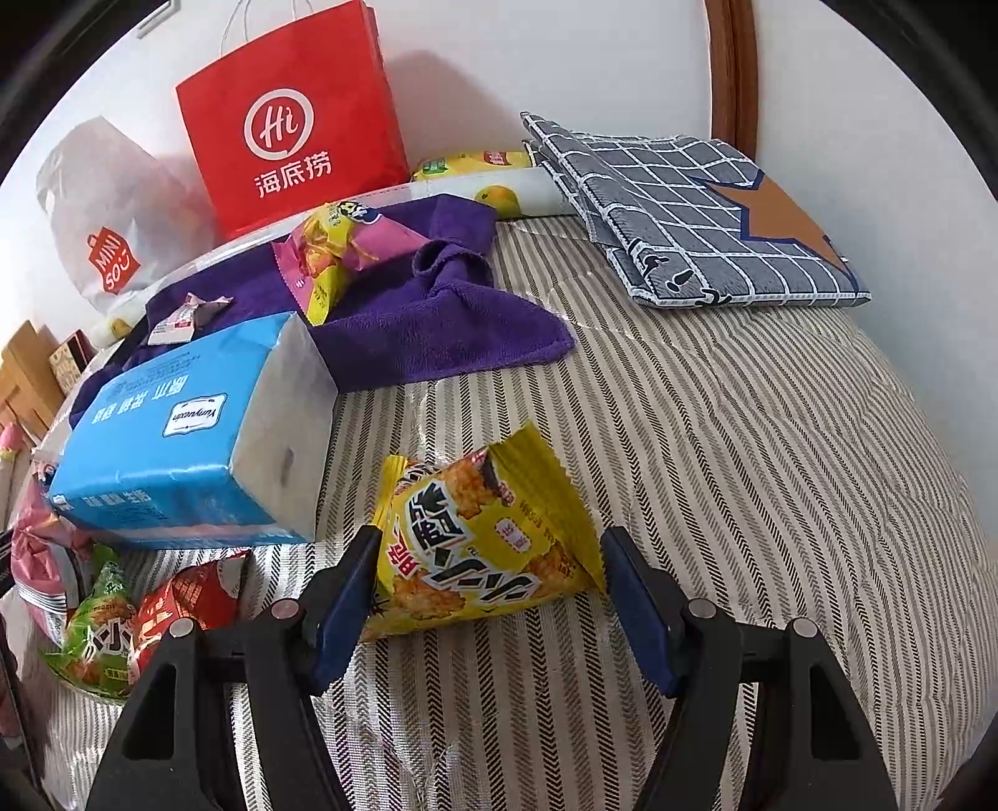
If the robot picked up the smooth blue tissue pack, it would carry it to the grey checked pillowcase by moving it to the right in the frame.
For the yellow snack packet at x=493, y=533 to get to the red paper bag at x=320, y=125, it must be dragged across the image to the left.
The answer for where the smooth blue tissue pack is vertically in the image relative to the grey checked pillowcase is down.
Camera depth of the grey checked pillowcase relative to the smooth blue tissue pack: farther.
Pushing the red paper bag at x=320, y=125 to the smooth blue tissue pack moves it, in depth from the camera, closer
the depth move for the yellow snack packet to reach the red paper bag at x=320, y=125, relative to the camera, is farther
